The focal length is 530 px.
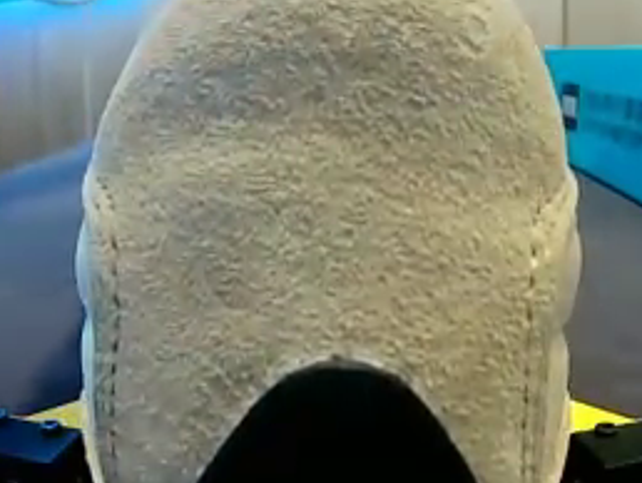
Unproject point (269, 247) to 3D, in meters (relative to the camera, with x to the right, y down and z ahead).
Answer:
(-0.006, 0.001, 0.062)

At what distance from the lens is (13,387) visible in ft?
0.536

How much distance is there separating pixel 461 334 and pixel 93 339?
0.161ft

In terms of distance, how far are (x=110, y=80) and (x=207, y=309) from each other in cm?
212.4

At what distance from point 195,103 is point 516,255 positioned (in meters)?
0.046

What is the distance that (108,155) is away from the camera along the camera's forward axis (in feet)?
0.222

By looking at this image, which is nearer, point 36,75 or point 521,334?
point 521,334

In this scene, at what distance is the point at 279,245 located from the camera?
0.204ft

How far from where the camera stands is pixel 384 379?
0.059m

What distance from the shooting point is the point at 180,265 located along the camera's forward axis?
6.4cm

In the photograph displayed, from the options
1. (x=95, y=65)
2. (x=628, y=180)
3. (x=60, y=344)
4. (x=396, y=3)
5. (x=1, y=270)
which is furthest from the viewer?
(x=95, y=65)

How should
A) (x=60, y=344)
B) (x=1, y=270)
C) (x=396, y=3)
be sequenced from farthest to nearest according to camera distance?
(x=1, y=270) → (x=60, y=344) → (x=396, y=3)

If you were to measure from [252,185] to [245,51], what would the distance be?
0.017 meters

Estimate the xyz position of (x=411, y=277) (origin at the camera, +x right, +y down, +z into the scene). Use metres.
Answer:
(0.011, 0.004, 0.062)

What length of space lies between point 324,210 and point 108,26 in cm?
213.9

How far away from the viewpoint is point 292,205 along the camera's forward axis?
62 millimetres

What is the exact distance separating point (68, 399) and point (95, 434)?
0.112 meters

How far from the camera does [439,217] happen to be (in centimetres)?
6.3

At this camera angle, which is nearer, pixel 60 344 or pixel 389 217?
pixel 389 217

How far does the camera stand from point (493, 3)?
0.063 m

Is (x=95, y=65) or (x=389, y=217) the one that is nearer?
(x=389, y=217)

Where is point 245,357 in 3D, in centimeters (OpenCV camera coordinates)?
(-0.9, 1.4, 6.1)

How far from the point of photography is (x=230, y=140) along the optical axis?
2.49 inches
